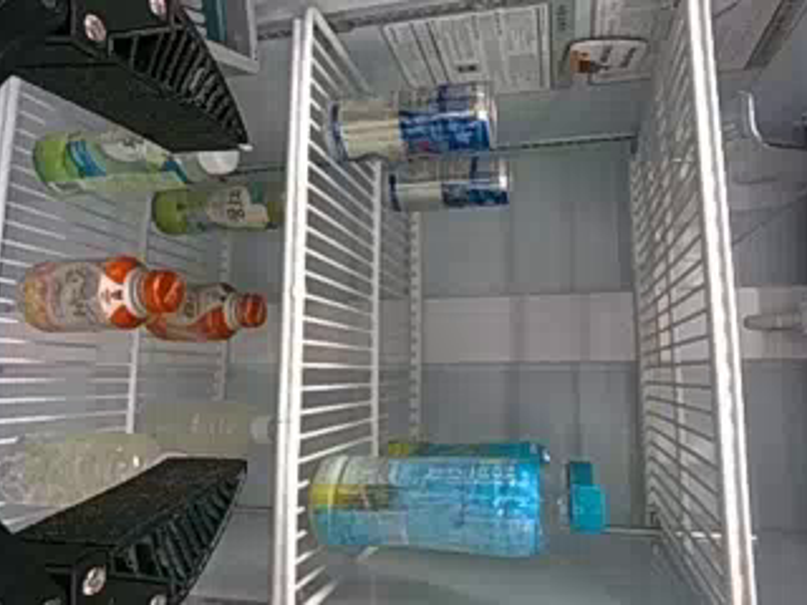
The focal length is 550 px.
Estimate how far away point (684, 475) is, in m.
0.467
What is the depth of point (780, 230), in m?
0.644
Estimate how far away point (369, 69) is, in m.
0.523
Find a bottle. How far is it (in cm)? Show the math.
Location: (79, 296)
Opposite edges: (18, 299), (182, 290)
Size in the image = sqrt((182 - 18)^2 + (299 - 290)^2) = 164 px
Real size: about 13.8 cm
Distance from the camera = focal length * real size / size in the image = 550 * 13.8 / 164 = 46.3 cm
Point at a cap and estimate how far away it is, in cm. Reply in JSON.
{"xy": [162, 283], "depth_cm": 46.6}
